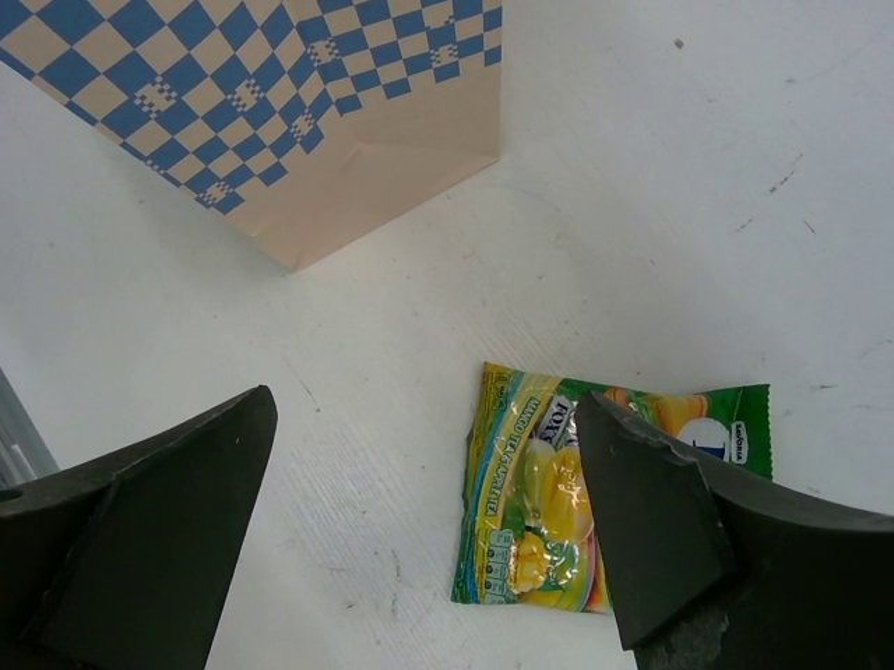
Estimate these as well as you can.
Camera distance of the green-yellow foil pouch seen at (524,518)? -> approx. 29.7 cm
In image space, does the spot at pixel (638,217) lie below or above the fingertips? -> above
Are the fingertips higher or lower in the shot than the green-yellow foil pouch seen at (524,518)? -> higher
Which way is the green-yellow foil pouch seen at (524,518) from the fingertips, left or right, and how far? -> 4.8 cm to the right
